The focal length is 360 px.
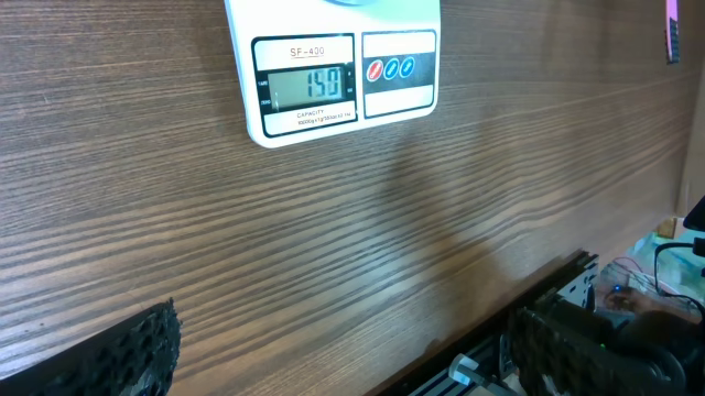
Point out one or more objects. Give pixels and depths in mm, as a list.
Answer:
- scale (329, 76): 220 mm

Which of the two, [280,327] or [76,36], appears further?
[280,327]

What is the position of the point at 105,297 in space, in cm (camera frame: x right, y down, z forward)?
(-13.5, 5.4, 19.3)

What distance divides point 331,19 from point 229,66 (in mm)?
65

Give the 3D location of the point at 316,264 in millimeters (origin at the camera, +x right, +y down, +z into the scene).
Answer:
(-27, 49, 266)

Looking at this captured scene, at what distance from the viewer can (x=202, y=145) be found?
20.5 centimetres

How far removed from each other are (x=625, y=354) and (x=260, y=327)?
1.121ft

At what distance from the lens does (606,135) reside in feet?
1.617

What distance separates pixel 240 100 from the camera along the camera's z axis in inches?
8.34

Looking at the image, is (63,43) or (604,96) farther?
(604,96)

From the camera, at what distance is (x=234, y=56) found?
0.671 feet

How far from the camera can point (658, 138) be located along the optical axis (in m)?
0.603

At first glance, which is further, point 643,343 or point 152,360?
point 643,343

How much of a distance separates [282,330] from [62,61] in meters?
0.205

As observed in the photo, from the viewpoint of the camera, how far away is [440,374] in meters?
0.356

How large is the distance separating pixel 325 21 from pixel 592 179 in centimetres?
45.8

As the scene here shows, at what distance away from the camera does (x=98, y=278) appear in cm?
18.9

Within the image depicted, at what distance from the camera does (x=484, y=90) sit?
33.1cm
